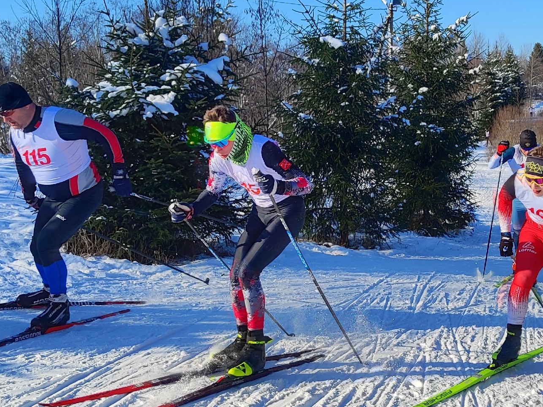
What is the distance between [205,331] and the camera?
5725mm

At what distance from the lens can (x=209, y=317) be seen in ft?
20.3

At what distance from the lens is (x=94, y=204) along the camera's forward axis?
588 centimetres

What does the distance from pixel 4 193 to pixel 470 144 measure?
956 cm

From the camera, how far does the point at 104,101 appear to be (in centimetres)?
822

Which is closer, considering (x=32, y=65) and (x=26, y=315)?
(x=26, y=315)

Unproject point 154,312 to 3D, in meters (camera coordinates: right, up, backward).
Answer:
(-1.16, -1.09, -6.27)

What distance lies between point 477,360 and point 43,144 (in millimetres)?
4291

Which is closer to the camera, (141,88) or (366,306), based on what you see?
(366,306)

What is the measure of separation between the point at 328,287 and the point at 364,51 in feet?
17.0

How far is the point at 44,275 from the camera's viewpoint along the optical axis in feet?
18.7

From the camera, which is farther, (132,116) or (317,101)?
(317,101)

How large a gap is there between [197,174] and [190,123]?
707 millimetres

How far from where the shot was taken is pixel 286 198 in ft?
16.3

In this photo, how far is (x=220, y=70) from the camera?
8690mm

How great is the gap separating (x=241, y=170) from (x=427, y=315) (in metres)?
2.95

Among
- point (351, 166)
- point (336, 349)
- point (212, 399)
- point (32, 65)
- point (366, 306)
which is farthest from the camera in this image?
point (32, 65)

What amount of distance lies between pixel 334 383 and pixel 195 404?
1.08 meters

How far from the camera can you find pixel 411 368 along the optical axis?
16.3 feet

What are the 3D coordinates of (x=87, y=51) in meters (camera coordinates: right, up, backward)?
(-4.21, 3.53, -13.89)

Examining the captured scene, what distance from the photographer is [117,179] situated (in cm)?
580

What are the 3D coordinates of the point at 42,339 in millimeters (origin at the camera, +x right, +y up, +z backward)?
(-1947, -1148, -5420)

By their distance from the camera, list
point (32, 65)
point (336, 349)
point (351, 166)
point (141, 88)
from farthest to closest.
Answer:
point (32, 65) > point (351, 166) > point (141, 88) > point (336, 349)
